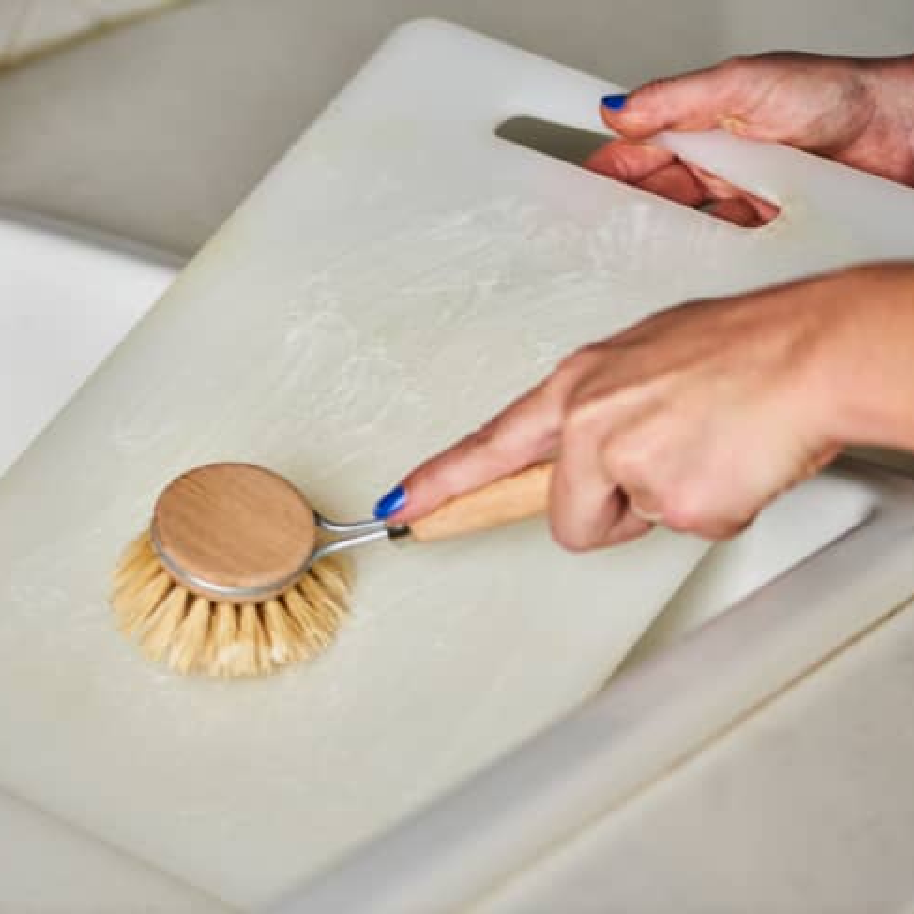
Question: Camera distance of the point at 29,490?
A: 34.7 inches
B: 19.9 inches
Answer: A

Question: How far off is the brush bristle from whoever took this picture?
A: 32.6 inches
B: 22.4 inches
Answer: A

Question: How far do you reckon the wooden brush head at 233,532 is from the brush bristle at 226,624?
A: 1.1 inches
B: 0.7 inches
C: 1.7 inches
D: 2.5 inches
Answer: A

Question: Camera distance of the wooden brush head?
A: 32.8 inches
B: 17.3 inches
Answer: A

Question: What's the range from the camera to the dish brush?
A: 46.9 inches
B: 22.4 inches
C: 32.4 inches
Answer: C

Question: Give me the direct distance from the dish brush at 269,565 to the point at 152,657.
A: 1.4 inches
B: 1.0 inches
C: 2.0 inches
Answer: C

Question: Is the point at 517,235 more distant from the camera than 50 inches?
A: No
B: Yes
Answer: A

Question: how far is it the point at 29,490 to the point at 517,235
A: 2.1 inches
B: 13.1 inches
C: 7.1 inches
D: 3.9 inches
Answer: C

